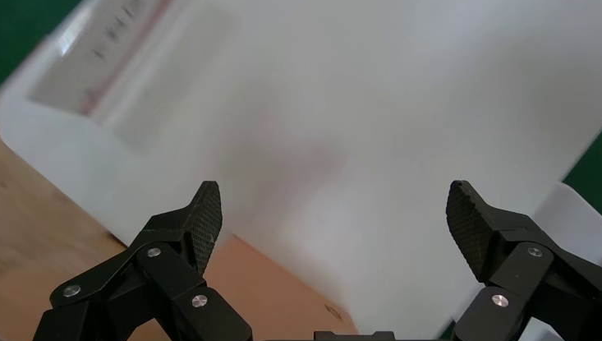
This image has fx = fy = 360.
Would you say point (461, 156) lies more than 95 cm from where the camera is? (Y/N)
N

If you measured straight from point (455, 85) to point (301, 168) with a ruler, what would you get?
23.0 cm

From this vantage point, how far off is point (240, 72)?
46.9 cm

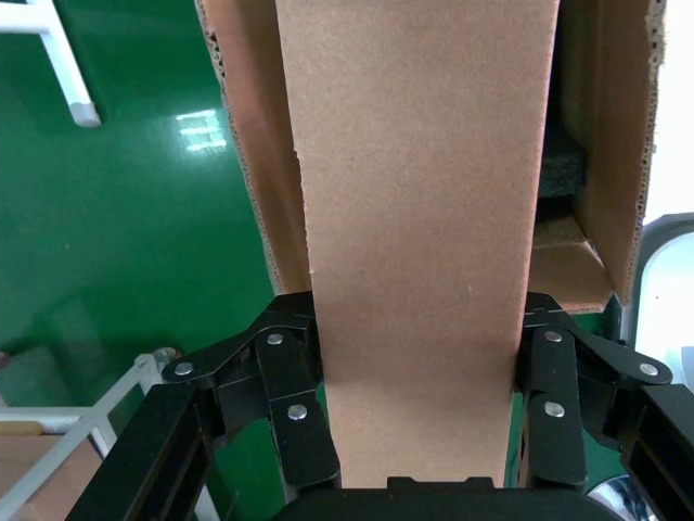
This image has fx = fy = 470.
Would you say point (97, 323) lies more than 200 cm from where the camera is? (Y/N)
N

If you measured straight from point (49, 393) to point (211, 225) with a ruler, what would you get?
105.2 cm

From this vantage point, how far off is point (590, 264)?
43.1 cm

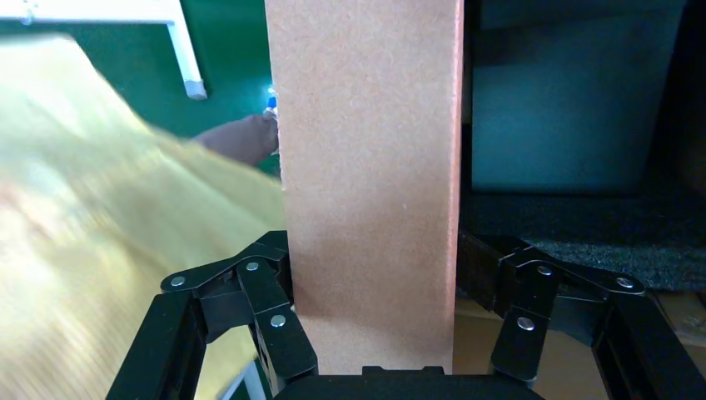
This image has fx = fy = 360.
Would you say point (134, 77) lies more than 200 cm from where the camera is? (Y/N)
N

If you measured straight from point (165, 114) to point (651, 232) with a ruler, what would you get?
114.5 cm

From this vantage point, how far off is point (171, 47)?
93.7 cm

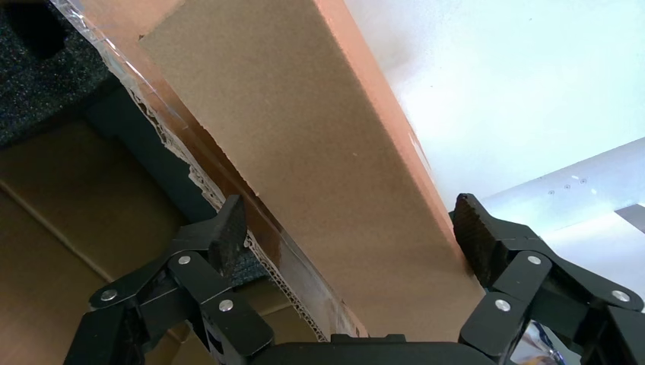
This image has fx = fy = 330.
Would you say point (383, 54) lies more than 50 cm from where the camera is? (Y/N)
N

If you measured straight from point (383, 54) to point (619, 124) with a ruler, what would you get?
28.0 cm

From this vantage point, how far off is point (529, 157)?
39.1 cm

